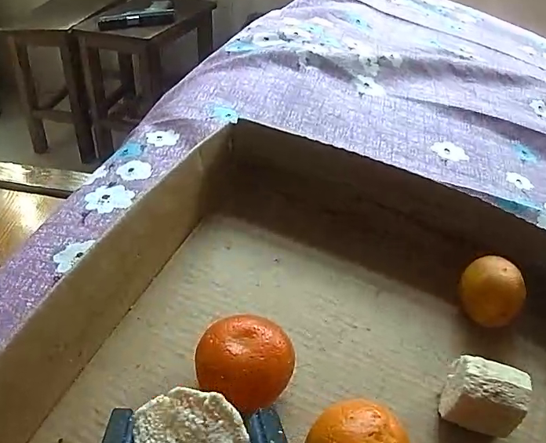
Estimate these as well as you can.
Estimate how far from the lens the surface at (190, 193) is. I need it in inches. About 8.8 in
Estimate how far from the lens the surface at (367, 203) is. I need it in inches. About 9.5 in
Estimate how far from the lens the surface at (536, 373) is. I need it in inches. About 7.7 in
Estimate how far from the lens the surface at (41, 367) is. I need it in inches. About 5.7 in
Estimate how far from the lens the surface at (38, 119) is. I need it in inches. About 56.3 in
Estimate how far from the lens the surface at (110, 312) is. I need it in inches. About 7.1 in
